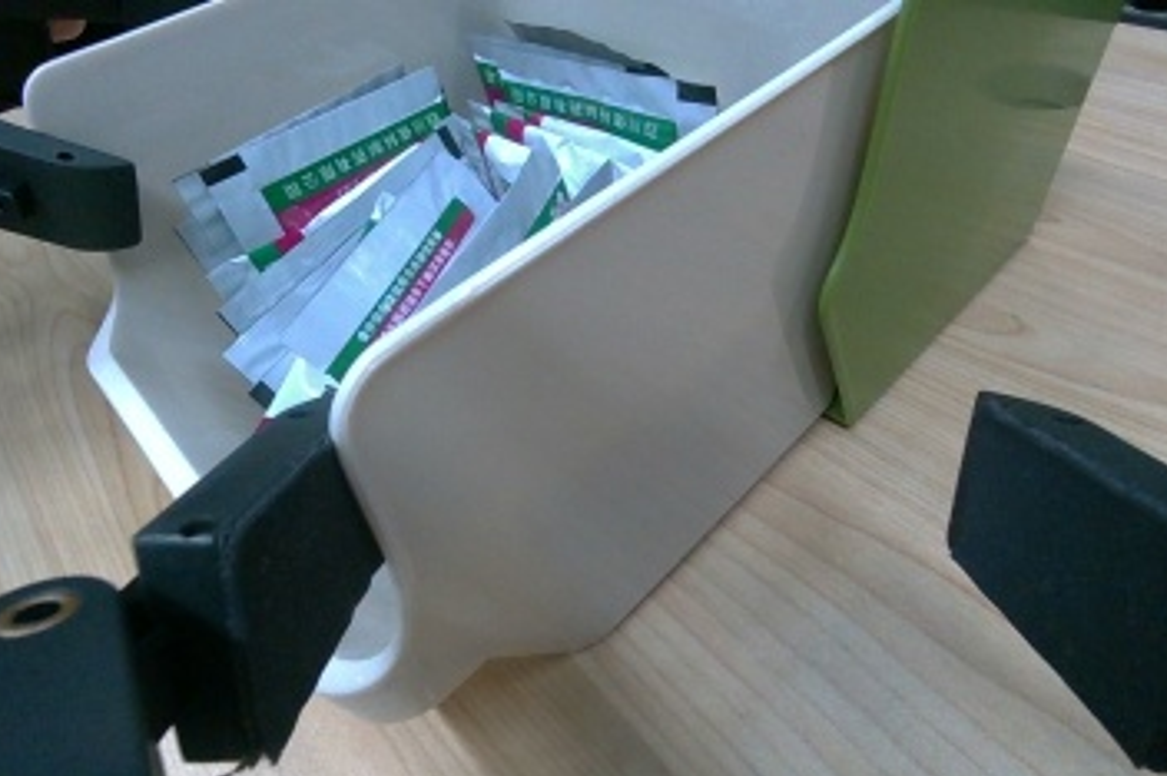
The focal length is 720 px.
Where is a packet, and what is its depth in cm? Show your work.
Location: (641, 107)
Edges: (582, 119), (597, 62)
Size in the image = sqrt((597 - 582)**2 + (119 - 62)**2) = 59 px
Physical size ~ 1.4 cm
Depth = focal length * physical size / size in the image = 720 * 1.4 / 59 = 17.1 cm
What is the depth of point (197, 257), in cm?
18.0
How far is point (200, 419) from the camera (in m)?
0.174
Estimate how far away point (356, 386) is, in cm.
7.3
